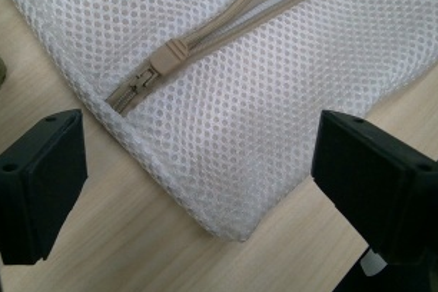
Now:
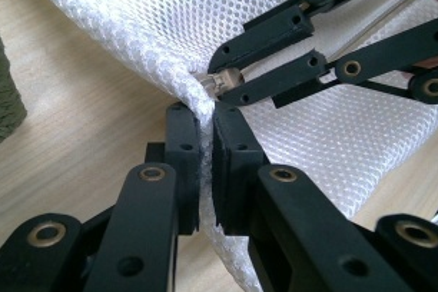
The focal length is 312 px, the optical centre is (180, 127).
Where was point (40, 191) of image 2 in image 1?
hidden
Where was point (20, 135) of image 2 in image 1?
[7, 90]
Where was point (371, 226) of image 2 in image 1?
hidden
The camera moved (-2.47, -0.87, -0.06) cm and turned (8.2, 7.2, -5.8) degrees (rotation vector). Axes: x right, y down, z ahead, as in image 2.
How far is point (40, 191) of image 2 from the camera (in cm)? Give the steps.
Match in image 1: hidden, so can't triangulate
Estimated depth ≈ 11.9 cm
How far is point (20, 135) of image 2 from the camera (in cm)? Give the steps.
Match in image 1: (7, 90)
Lens distortion: small
Corrected for the turn = (7, 90) rotated by (-8.2, -7.2, 5.8) degrees = (-43, 113)
Shift in x = -43 - 20 = -63 px
Pixels from centre = -43 - 180 = -223 px
Depth = (focal length · move right - pixels from centre · move ahead) / shift = (312 · (-2.47) - (-223) · (-0.06)) / (-63) = (-770.64 - 13.38) / (-63) = -784.02 / (-63) = 12.4 cm
